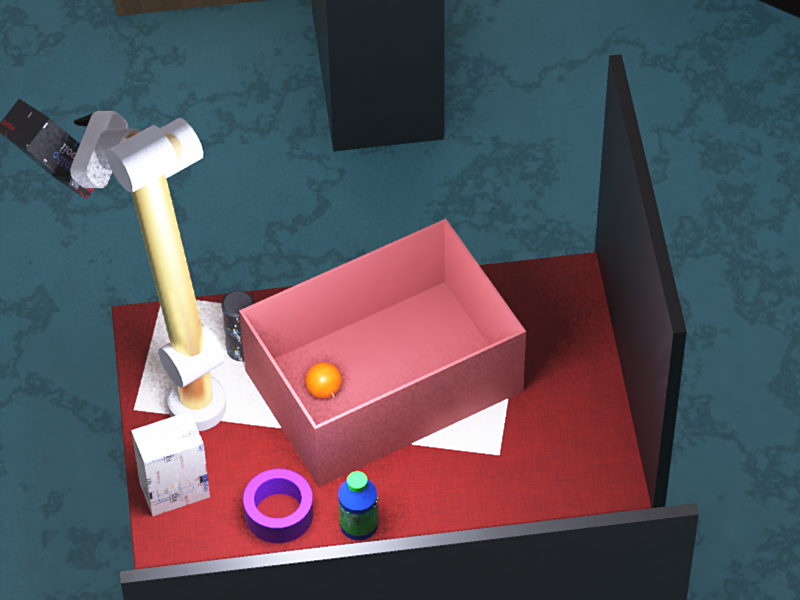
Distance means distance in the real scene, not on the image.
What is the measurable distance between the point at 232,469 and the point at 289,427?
11.5 centimetres

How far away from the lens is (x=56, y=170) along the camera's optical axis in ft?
14.751

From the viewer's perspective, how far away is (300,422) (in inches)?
175.77

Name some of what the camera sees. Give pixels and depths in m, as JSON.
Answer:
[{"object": "bottle", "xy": [358, 507], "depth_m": 4.399}]

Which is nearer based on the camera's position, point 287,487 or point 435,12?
point 287,487

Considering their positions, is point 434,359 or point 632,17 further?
point 632,17

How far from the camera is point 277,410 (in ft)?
15.006

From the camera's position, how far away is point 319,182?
591.7 cm

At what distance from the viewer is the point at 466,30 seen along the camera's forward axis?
20.213 feet

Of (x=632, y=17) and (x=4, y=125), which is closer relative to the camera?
(x=4, y=125)

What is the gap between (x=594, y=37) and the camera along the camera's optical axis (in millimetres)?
6145

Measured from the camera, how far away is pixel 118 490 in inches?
215.58

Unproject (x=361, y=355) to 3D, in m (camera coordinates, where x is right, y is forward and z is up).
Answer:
(-0.064, 4.680, -0.092)

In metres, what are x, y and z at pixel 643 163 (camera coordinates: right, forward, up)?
(0.369, 4.284, 0.207)

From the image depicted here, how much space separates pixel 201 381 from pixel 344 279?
11.54 inches

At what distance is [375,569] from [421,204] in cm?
180.2

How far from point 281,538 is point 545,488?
432 millimetres

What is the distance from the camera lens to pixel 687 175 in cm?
591.7
